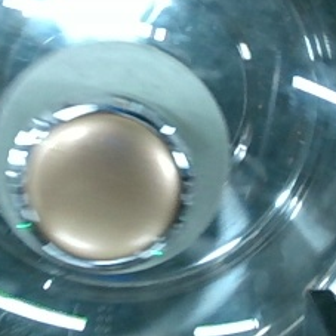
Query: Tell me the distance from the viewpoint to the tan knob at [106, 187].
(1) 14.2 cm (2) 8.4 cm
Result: (1) 14.2 cm
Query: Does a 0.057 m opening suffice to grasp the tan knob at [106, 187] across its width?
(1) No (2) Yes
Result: (2) Yes
